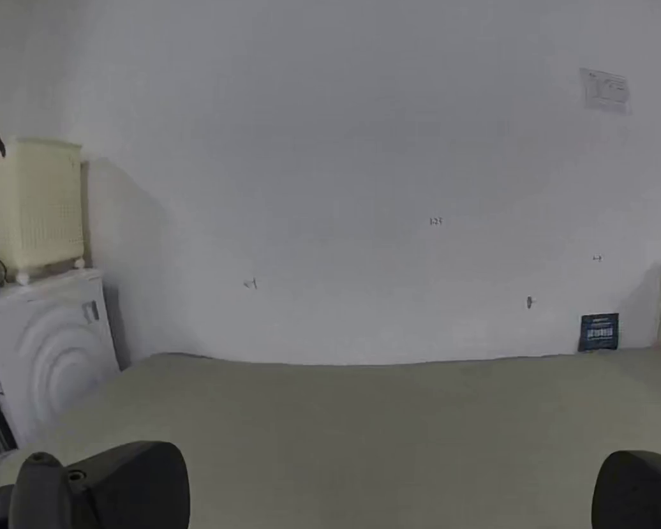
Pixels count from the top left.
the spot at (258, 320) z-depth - 128 cm
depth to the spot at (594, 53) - 94 cm
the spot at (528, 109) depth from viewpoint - 103 cm
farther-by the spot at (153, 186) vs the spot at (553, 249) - 21 cm
